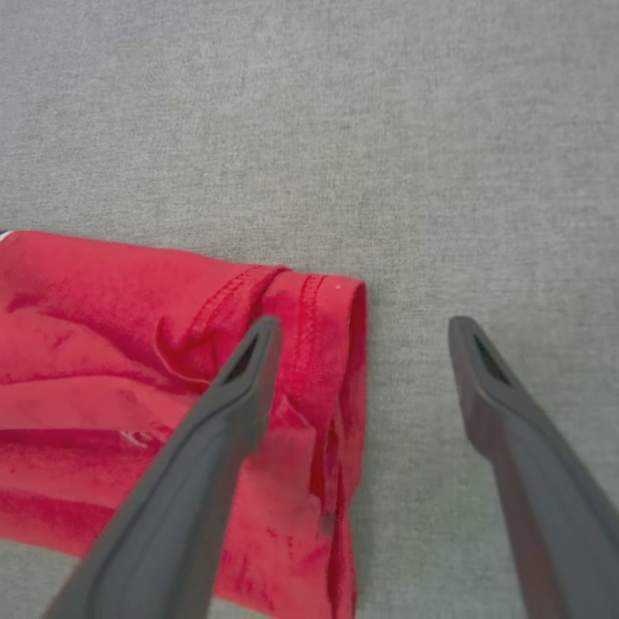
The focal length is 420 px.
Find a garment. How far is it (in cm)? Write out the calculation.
Pixel: (22, 349)
Edges: (65, 551), (107, 243)
Apparent span = √((107 − 65)² + (551 − 243)²) = 311 px
True span ≈ 11.9 cm
Distance from the camera = focal length × true span ÷ apparent span = 420 × 11.9 ÷ 311 = 16.1 cm
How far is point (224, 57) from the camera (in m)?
0.185
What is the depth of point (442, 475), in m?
0.139
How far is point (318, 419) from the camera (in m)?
0.137
